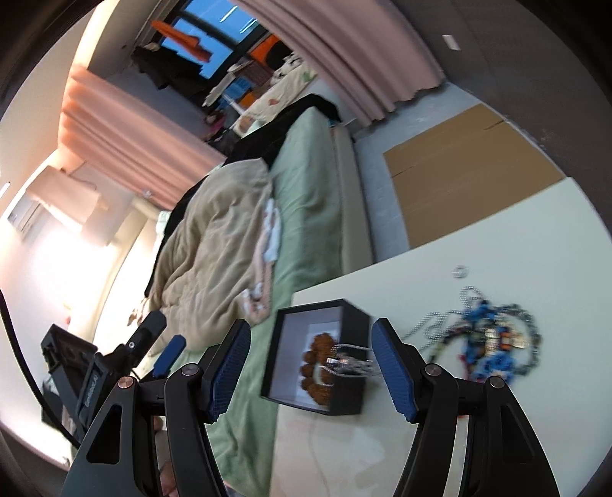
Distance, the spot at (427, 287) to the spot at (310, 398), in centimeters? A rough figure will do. 19cm
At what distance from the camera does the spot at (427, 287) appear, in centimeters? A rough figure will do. 23cm
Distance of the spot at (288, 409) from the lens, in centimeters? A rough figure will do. 27cm
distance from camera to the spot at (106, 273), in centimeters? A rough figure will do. 154cm
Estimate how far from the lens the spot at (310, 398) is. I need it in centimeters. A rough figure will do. 25cm
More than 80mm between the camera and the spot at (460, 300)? yes
